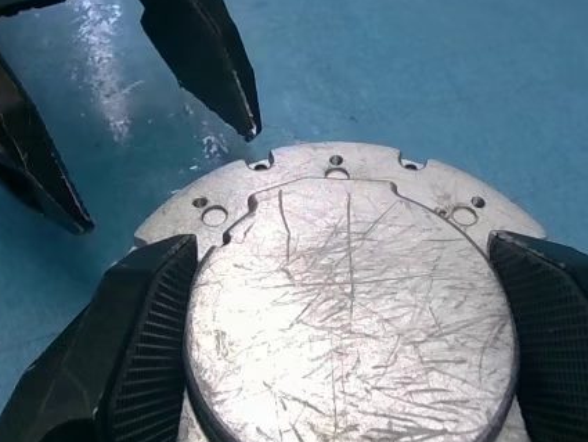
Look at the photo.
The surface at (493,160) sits 19.4 cm from the camera.
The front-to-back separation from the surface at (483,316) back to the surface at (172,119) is 9.4 cm.
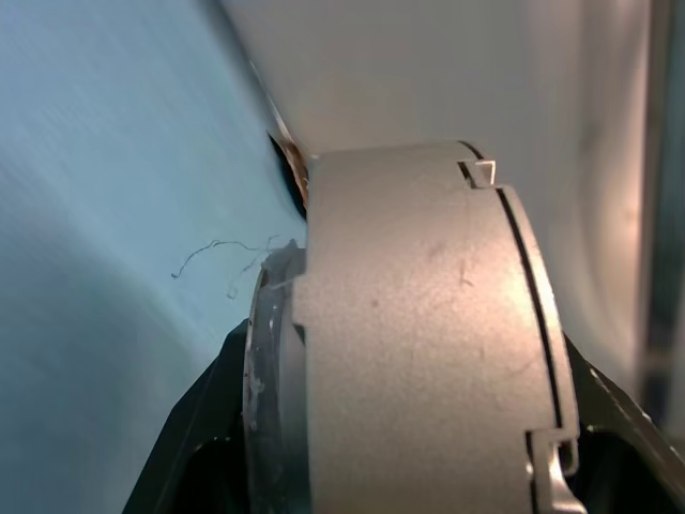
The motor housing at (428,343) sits 5.9 cm from the camera.
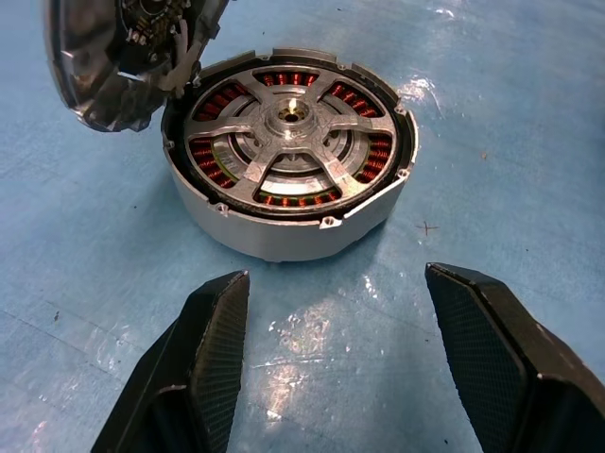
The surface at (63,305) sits 12.3 cm from the camera.
